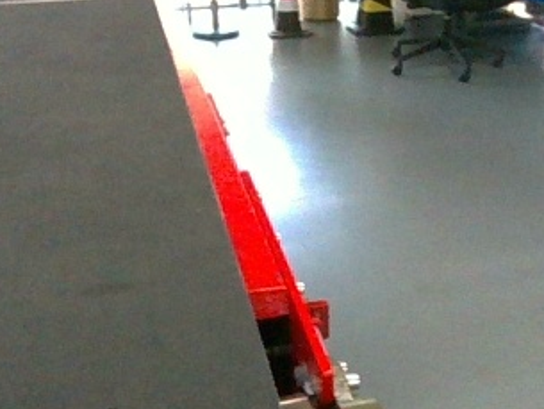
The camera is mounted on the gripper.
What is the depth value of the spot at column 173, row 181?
I'd estimate 72.7 cm.
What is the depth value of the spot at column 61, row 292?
I'd estimate 54.7 cm.
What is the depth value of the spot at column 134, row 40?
I'd estimate 123.7 cm.
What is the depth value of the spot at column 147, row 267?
I'd estimate 57.4 cm.
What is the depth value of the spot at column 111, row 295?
I'd estimate 54.1 cm.
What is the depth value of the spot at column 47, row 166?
I'd estimate 77.4 cm.
